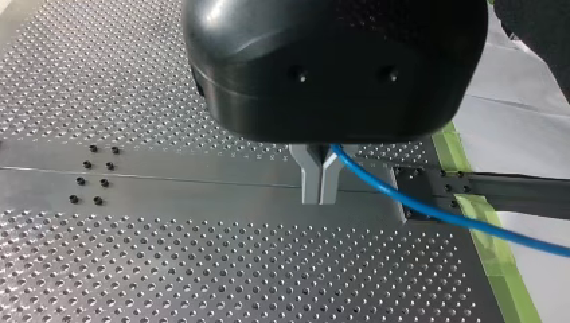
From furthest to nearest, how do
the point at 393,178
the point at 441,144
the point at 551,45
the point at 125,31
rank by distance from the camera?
1. the point at 551,45
2. the point at 125,31
3. the point at 441,144
4. the point at 393,178

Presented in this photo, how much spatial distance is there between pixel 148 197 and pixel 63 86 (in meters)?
0.272

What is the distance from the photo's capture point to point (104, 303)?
45.1 centimetres

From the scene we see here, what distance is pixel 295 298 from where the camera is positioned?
485 millimetres

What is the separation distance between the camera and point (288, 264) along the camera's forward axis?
51.1cm

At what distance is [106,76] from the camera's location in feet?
2.276

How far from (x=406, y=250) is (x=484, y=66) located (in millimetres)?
553

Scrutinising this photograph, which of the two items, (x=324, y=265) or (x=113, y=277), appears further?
(x=324, y=265)

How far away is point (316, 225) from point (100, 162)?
0.315 m

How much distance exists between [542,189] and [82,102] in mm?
753

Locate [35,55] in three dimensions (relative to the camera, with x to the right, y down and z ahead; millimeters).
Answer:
(-436, -203, 703)

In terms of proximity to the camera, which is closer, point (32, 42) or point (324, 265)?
point (324, 265)

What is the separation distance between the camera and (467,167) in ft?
2.193

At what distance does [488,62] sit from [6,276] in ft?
3.145

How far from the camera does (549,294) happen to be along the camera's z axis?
53.2 centimetres

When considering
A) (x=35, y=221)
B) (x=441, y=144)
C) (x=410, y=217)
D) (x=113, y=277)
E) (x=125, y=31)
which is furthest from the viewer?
(x=125, y=31)

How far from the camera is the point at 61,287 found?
456 mm

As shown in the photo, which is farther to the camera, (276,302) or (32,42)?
(32,42)

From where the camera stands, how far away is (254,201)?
1.862 feet

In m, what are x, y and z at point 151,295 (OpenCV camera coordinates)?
(-0.157, 0.137, 0.464)

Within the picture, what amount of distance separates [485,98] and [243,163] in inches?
20.12

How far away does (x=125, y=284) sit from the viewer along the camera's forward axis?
0.468 m

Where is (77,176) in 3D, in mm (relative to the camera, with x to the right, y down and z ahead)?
(-287, 4, 554)
